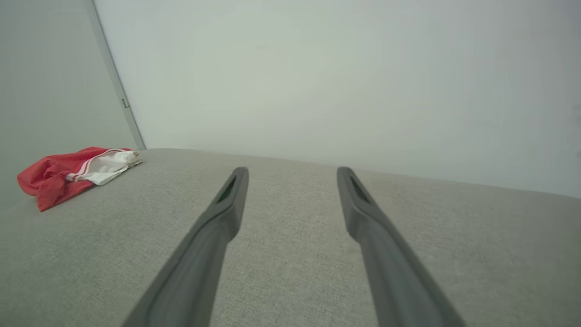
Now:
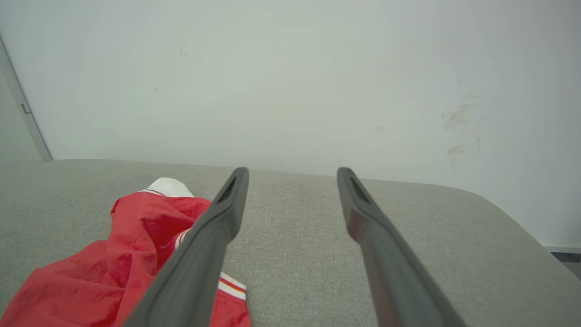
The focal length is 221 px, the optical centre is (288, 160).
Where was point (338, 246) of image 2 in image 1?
[459, 267]
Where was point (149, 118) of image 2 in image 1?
[228, 112]
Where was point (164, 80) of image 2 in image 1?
[244, 74]
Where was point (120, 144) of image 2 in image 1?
[202, 135]
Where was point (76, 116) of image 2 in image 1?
[166, 109]
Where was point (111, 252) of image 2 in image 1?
hidden
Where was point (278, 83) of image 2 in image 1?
[362, 72]
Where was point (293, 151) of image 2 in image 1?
[373, 146]
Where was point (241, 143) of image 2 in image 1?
[316, 137]
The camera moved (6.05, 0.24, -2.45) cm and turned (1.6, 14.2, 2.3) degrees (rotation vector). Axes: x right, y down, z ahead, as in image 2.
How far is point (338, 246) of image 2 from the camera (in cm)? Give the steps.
Same point in image 1: (459, 267)
Lens distortion: too large to triangulate
Depth ≈ 28.5 cm
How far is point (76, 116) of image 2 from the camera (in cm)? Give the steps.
Same point in image 1: (166, 109)
Lens distortion: too large to triangulate
Depth ≈ 72.8 cm
